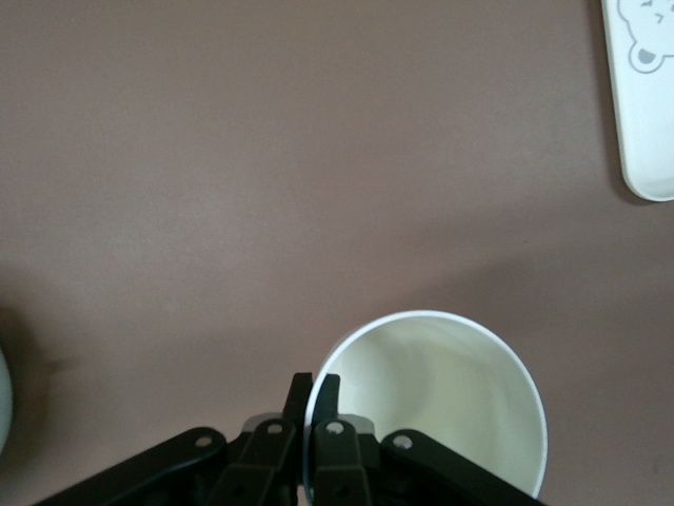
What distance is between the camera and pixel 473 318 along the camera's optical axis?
38.7 centimetres

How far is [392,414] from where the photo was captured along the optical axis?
209mm

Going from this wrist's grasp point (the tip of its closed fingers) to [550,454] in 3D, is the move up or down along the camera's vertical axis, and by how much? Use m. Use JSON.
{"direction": "down", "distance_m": 0.131}

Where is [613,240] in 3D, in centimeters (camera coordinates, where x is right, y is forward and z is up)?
(25.7, 38.1, 1.6)

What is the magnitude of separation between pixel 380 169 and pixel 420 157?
0.038 metres

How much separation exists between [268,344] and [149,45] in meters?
0.295

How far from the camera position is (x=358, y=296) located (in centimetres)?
38.5

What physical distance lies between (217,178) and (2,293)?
234mm

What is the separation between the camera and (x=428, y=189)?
0.378m

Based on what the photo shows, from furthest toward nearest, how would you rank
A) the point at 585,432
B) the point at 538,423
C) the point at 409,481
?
1. the point at 585,432
2. the point at 538,423
3. the point at 409,481

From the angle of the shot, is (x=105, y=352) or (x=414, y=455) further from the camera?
(x=105, y=352)

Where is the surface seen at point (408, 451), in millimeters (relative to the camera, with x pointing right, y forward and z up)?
(17, 105, -50)

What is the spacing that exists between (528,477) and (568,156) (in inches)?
12.59

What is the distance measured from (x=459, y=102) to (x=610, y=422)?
33.9cm

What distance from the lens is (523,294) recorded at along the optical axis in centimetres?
38.5

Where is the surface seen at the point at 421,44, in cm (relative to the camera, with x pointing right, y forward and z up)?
(7.4, 36.8, 19.3)

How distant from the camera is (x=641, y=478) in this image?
1.305 ft

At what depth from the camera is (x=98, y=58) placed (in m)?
0.369

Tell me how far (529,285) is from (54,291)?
0.451 meters

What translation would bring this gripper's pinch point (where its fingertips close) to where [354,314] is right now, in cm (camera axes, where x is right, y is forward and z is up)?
(2.4, 22.2, 0.8)

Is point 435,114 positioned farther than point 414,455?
Yes

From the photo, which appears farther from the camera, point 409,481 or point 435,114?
point 435,114

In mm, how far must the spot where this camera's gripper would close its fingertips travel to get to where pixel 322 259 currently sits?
226

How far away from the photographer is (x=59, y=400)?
1.290 feet

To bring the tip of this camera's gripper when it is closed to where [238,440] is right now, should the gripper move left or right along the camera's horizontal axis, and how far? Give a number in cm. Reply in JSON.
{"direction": "left", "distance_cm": 2.0}

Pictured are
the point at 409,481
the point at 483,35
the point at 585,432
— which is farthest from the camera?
the point at 585,432

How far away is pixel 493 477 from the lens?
0.095 m
